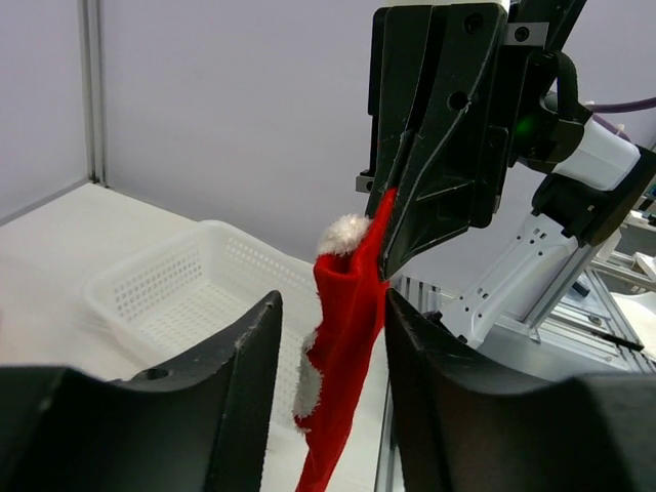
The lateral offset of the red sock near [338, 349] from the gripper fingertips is 3 millimetres right.
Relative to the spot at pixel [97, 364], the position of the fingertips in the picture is higher.
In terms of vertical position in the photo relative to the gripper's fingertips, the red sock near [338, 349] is further down.
